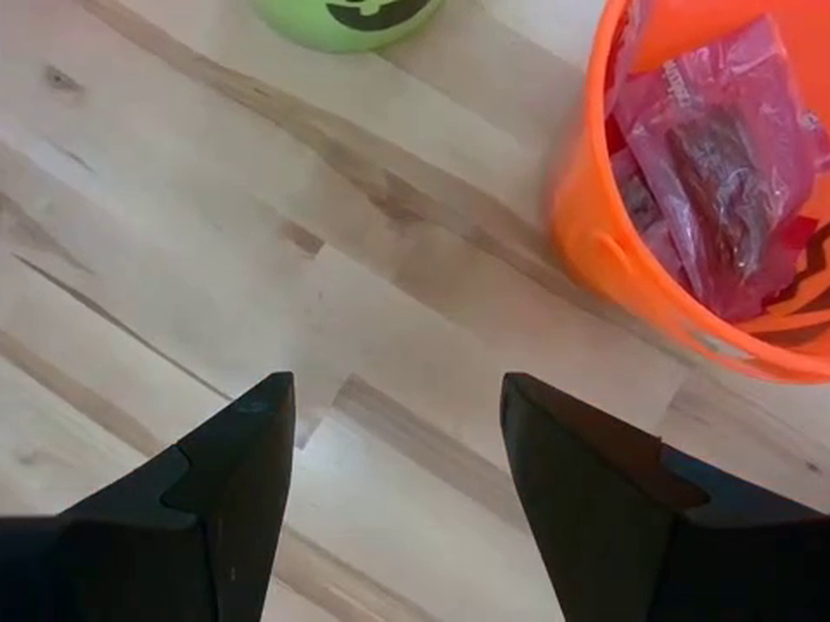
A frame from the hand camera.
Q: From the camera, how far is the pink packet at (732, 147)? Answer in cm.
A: 22.2cm
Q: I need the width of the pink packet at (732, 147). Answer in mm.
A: 71mm
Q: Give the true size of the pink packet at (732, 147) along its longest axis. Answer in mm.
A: 101mm
